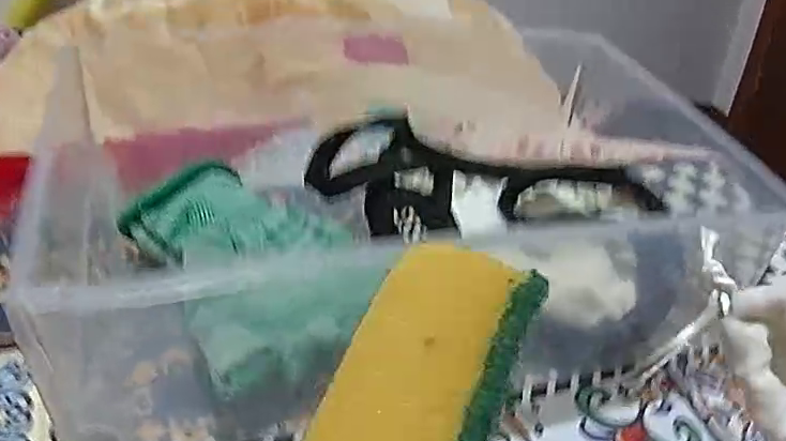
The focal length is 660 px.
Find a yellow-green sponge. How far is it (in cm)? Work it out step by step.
Location: (419, 400)
Endpoints: (334, 375), (493, 432)
Apparent size = √((493 - 334)² + (432 - 375)²) = 169 px
Physical size ≈ 3.0 cm
Distance = focal length × physical size / apparent size = 660 × 3.0 / 169 = 11.7 cm
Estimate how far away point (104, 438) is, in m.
0.172
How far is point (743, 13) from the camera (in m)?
2.005
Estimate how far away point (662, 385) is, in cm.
23.8
